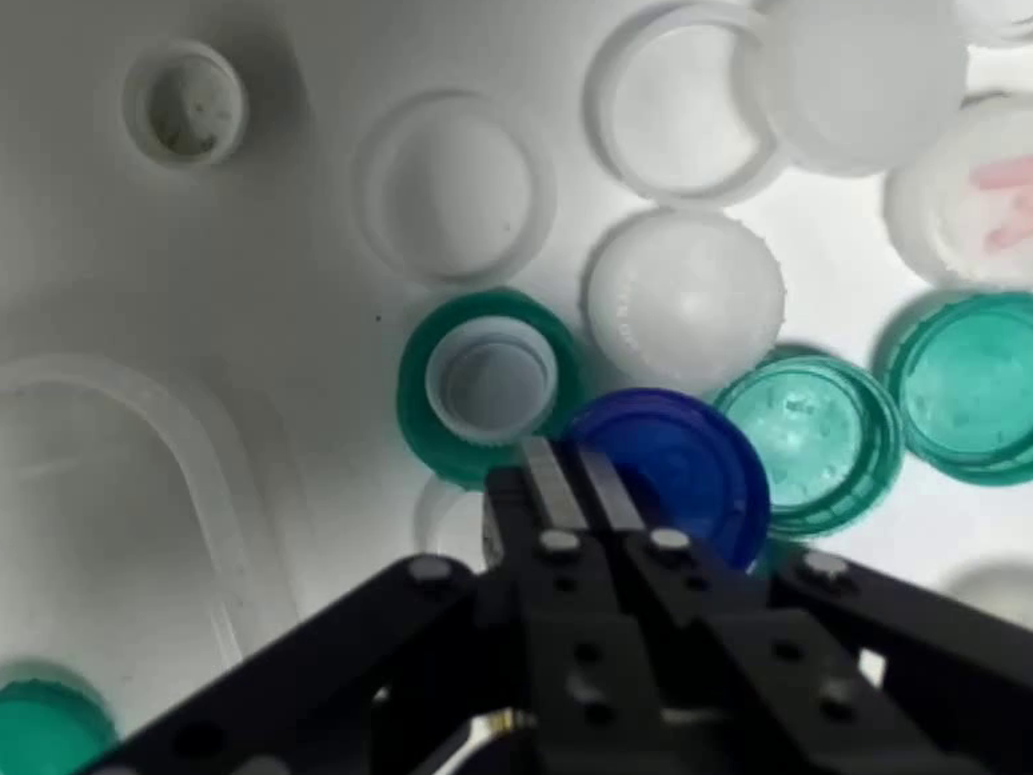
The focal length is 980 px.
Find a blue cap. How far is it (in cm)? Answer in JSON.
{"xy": [666, 436], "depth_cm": 17.1}
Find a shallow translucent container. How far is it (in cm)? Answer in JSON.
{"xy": [8, 523], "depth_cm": 24.0}
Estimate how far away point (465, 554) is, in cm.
23.1
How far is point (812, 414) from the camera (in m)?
0.212
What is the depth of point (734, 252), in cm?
21.0
